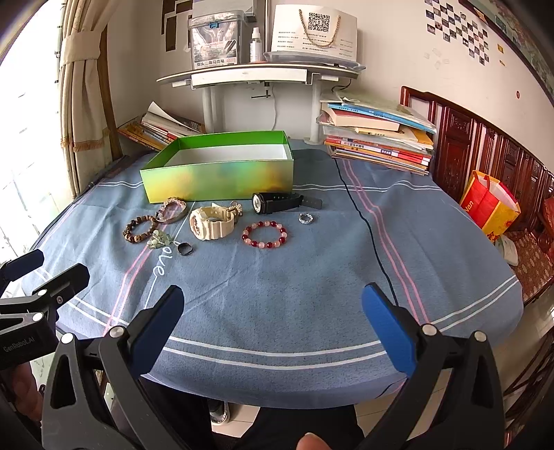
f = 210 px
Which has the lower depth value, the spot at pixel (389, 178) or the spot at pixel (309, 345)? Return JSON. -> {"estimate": "spot at pixel (309, 345)"}
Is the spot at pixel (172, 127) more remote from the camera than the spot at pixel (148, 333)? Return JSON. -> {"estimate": true}
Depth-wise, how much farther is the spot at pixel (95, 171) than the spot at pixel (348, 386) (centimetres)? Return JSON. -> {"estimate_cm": 31.5}
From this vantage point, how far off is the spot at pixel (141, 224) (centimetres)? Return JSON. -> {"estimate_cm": 31.8}
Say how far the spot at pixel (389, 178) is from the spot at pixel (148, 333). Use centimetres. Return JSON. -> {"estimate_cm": 51.8}
